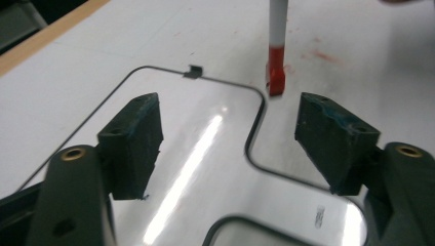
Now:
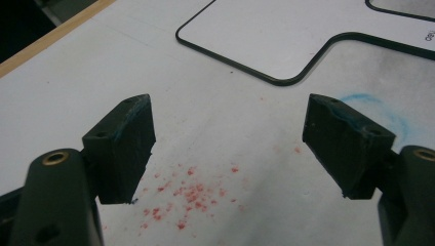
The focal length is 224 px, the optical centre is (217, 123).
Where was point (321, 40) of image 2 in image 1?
[199, 232]
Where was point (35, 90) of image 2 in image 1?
out of view
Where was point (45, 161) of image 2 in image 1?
on the gripper
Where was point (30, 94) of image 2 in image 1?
out of view
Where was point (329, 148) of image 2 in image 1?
on the gripper
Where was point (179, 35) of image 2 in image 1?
out of view
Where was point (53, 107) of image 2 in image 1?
out of view
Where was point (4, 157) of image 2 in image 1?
out of view
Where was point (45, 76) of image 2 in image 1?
out of view
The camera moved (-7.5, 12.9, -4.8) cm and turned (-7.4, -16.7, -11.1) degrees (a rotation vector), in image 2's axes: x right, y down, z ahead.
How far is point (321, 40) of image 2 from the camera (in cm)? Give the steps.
Same point in image 1: (199, 232)
Lens distortion: small
Corrected for the turn = (199, 232) rotated by (7.4, 16.7, 11.1) degrees = (247, 200)
Shift in y = 200 - 40 = 160 px
Pixels from centre = 200 - 123 = 77 px
Depth = (focal length × move down - pixels from centre × move ahead) / shift = (224 × 12.9 - 77 × (-4.8)) / 160 = (2889.6 - (-369.6)) / 160 = 3259.2 / 160 = 20.4 cm
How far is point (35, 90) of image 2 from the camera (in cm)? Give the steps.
Same point in image 1: out of view, so can't triangulate
Depth ≈ 26.9 cm
